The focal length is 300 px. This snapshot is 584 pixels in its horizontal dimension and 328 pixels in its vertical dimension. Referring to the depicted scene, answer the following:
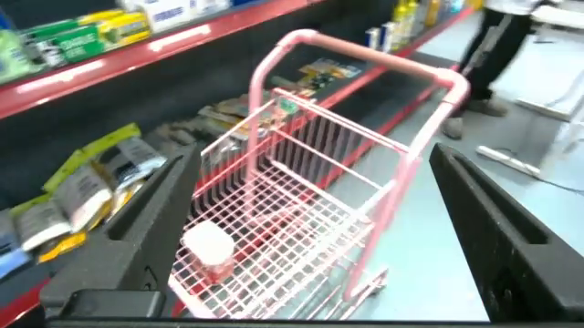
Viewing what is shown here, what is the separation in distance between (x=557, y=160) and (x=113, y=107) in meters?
2.073

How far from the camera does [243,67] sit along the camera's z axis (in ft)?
3.985

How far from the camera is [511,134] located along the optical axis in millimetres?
1769

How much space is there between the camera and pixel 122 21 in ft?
1.944

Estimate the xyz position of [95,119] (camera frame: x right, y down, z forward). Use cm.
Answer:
(-58.0, -13.1, 90.2)

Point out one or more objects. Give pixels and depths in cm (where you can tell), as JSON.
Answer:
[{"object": "cart", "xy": [365, 64]}, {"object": "white lid", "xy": [211, 251], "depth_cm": 54.7}]

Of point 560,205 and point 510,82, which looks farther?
point 510,82

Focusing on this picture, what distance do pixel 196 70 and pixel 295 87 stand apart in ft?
1.309

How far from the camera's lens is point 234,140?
3.324ft

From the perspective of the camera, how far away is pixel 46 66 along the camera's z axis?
1.737 feet

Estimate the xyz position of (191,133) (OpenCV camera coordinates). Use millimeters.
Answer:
(-326, -100, 1005)

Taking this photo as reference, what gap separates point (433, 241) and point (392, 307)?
0.365 meters

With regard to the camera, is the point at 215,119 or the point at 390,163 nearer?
the point at 215,119

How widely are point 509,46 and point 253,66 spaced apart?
139.3 centimetres

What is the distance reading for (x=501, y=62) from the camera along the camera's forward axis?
1.666 meters

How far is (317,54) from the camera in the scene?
1447mm

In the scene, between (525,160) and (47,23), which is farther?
(525,160)

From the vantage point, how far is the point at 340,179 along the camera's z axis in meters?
1.576
